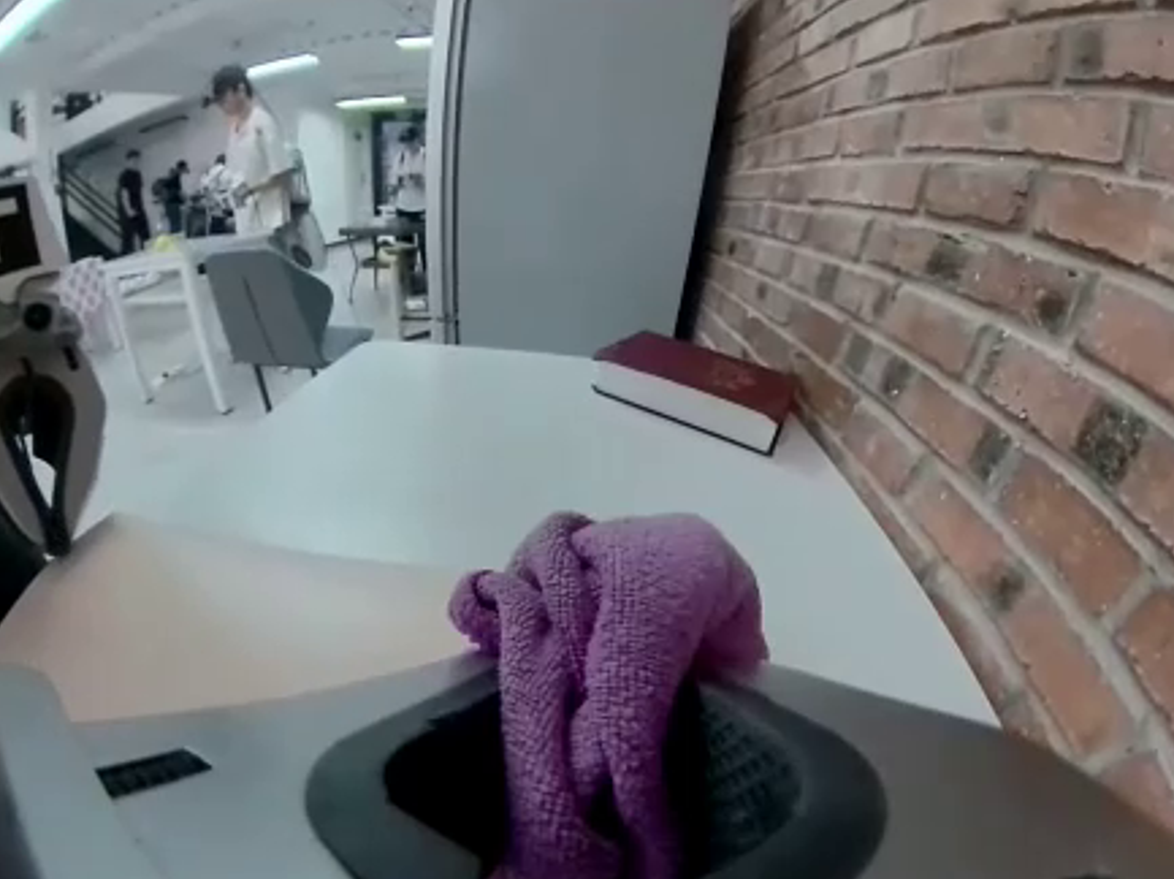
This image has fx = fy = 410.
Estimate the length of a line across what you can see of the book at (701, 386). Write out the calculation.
Real span ≈ 22.0 cm
Endpoints: (603, 350), (786, 418)
Span in pixels = √((786 - 603)² + (418 - 350)²) = 195 px
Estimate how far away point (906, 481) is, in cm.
31.2
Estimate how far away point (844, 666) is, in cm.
21.4
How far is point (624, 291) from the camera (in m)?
0.871
